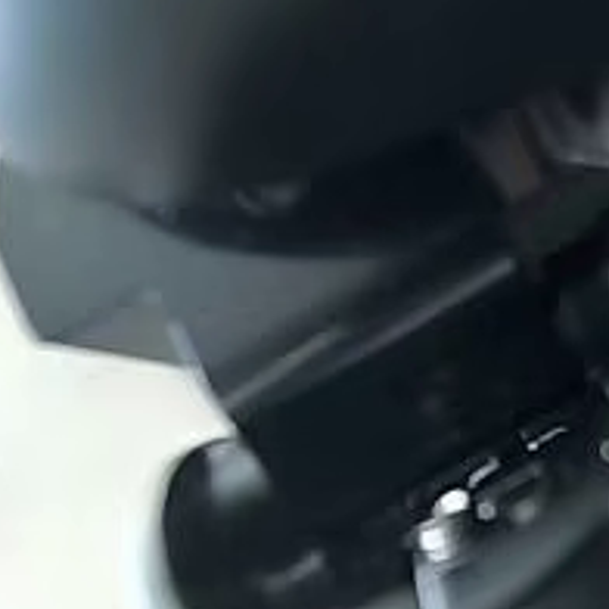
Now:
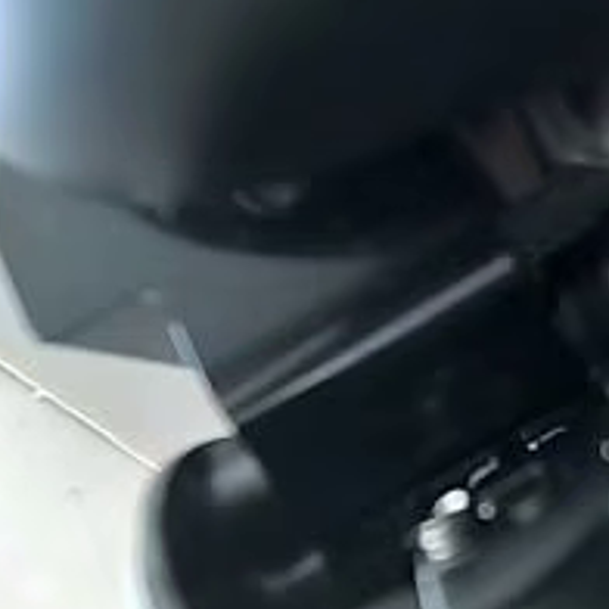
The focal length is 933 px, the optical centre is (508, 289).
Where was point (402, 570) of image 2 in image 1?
on the gripper
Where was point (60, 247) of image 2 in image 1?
on the gripper
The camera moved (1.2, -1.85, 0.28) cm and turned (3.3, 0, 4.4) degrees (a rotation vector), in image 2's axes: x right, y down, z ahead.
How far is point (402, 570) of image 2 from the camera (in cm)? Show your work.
In image 1: it moves with the camera, so can't triangulate
Estimated depth ≈ 6.7 cm
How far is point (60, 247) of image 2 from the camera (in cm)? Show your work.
In image 1: it moves with the camera, so can't triangulate
Estimated depth ≈ 7.2 cm
